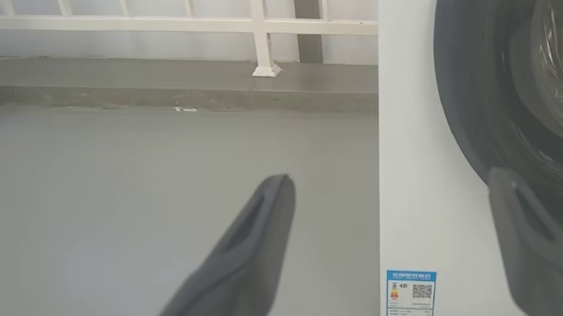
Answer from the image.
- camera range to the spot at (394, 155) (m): 0.50
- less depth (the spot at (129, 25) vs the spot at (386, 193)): spot at (386, 193)
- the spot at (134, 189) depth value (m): 1.06
